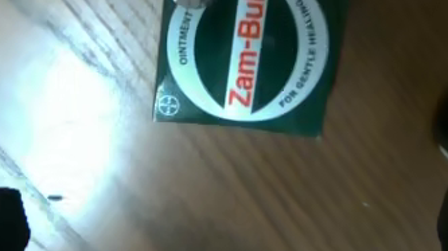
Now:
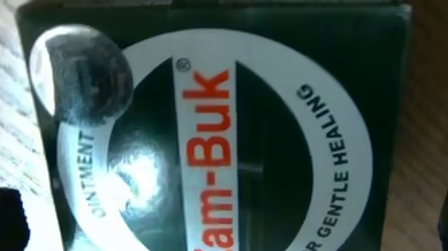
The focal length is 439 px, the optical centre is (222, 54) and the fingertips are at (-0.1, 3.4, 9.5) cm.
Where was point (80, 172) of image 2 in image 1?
[180, 34]
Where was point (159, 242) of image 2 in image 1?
[212, 82]
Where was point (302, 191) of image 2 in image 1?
[291, 57]
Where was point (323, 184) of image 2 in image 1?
[302, 55]
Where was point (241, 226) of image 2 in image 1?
[258, 76]
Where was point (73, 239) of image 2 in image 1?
[163, 79]
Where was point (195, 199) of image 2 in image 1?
[237, 56]
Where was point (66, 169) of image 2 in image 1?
[172, 33]
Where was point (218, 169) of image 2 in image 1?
[252, 40]
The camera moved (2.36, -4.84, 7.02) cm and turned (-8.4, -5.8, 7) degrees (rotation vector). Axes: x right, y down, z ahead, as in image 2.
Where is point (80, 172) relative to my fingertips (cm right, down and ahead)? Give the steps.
Match in image 1: (180, 34)
Lens distortion: small
Without the rotation = (180, 34) rotated by (8.4, 5.8, -7) degrees = (218, -28)
Shift in y = -28 - 172 = -200 px
Pixels from centre = -28 - 54 = -82 px
Depth = (focal length * move down - pixels from centre * move ahead) / shift = (439 * (-4.84) - (-82) * 7.02) / (-200) = (-2124.76 - (-575.64)) / (-200) = -1549.12 / (-200) = 7.7 cm
Right of the camera = (x - centre x) * depth / focal length = (80 - 222) * 7.7 / 439 = -2.5 cm
Down from the camera = (y - centre y) * depth / focal length = (172 - 54) * 7.7 / 439 = 2.1 cm
Offset = (right, down, depth) - fingertips = (-2.5, 2.1, 7.7) - (-0.1, 3.4, 9.5) = (-2.4, -1.3, -1.8) cm
If I closed now, would that point be between the fingertips? no
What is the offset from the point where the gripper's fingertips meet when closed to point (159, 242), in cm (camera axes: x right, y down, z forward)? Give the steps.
Match in image 1: (212, 82)
Lens distortion: small
Without the rotation = (212, 82) rotated by (8.4, 5.8, -7) degrees = (256, 16)
Shift in y = 16 - 242 = -226 px
Pixels from centre = 16 - 54 = -38 px
Depth = (focal length * move down - pixels from centre * move ahead) / shift = (439 * (-4.84) - (-38) * 7.02) / (-226) = (-2124.76 - (-266.76)) / (-226) = -1858 / (-226) = 8.2 cm
Right of the camera = (x - centre x) * depth / focal length = (159 - 222) * 8.2 / 439 = -1.2 cm
Down from the camera = (y - centre y) * depth / focal length = (242 - 54) * 8.2 / 439 = 3.5 cm
Offset = (right, down, depth) - fingertips = (-1.2, 3.5, 8.2) - (-0.1, 3.4, 9.5) = (-1.1, 0.1, -1.3) cm
If I closed now, would that point be between the fingertips? yes
